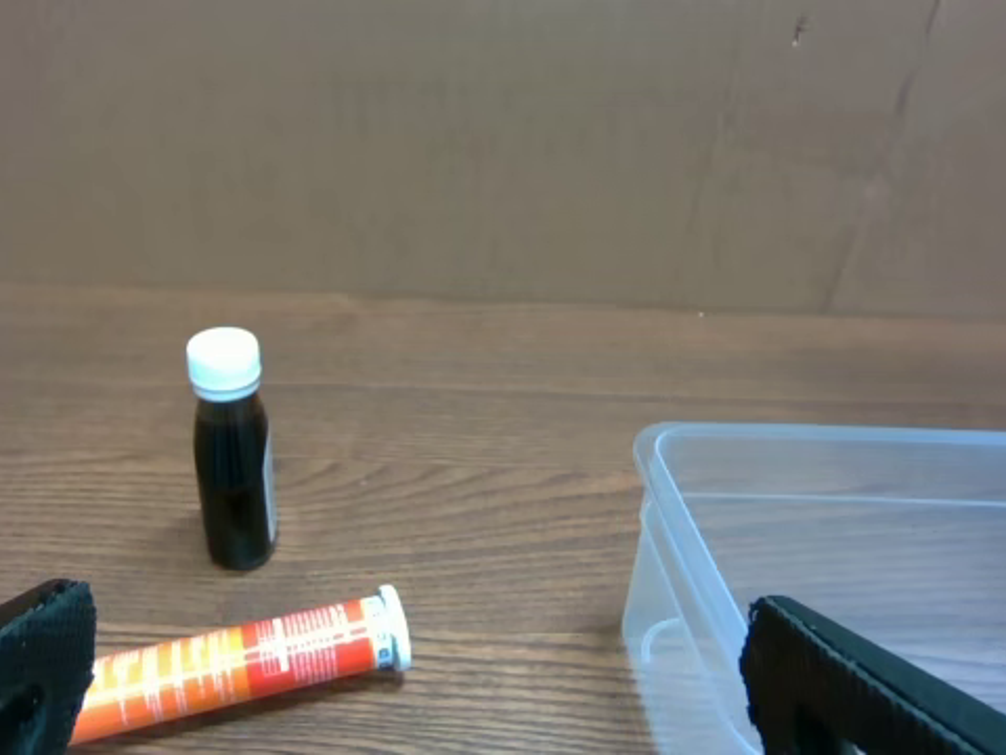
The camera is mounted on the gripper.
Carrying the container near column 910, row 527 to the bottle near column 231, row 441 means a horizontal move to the left in the frame.
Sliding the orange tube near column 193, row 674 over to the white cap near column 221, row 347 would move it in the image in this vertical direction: up.
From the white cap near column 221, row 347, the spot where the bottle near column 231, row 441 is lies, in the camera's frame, 0.003 metres right, 0.040 metres down and 0.006 metres forward.
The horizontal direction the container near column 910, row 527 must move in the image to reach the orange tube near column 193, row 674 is left.
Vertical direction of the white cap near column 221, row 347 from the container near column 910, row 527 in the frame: up
